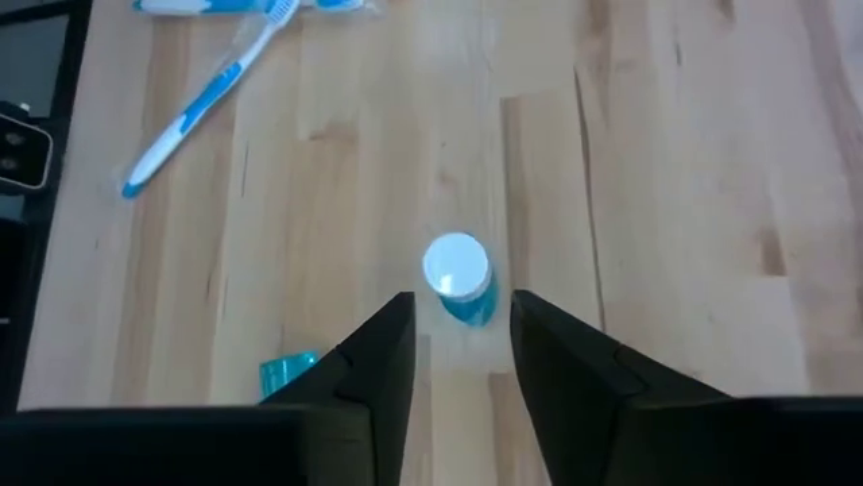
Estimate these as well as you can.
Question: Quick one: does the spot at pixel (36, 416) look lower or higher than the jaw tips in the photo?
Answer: lower

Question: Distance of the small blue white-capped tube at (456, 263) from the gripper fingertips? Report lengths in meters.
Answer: 0.045

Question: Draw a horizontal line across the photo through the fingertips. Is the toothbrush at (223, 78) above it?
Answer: yes

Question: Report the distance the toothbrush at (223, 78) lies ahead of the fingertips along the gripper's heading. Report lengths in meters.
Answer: 0.215

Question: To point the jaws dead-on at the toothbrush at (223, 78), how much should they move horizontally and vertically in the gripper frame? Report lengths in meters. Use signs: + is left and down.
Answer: [+0.149, -0.053]

